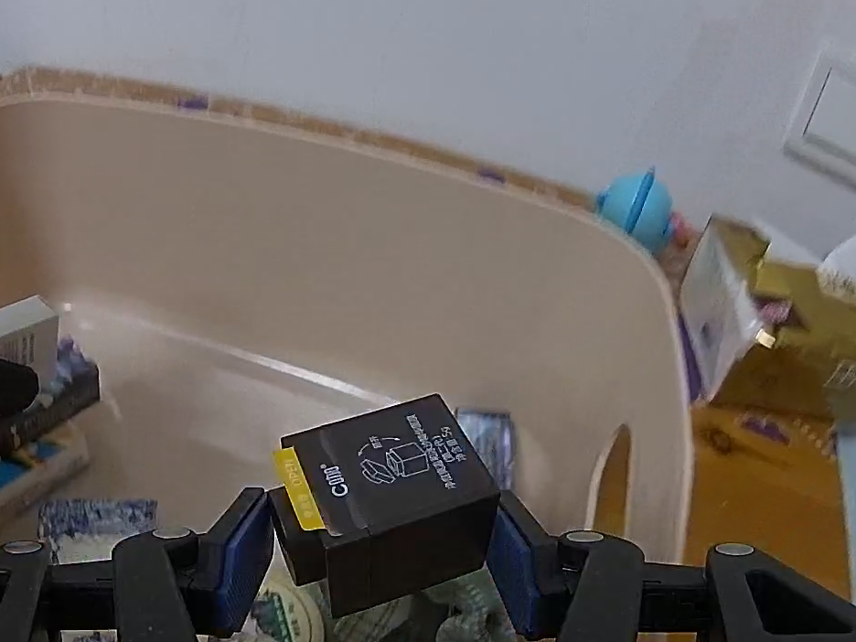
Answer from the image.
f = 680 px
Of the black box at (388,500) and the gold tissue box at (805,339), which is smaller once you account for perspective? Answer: black box
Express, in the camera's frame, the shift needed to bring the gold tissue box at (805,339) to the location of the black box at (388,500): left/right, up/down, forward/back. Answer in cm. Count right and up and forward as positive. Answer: -21.4, -3.4, -17.6
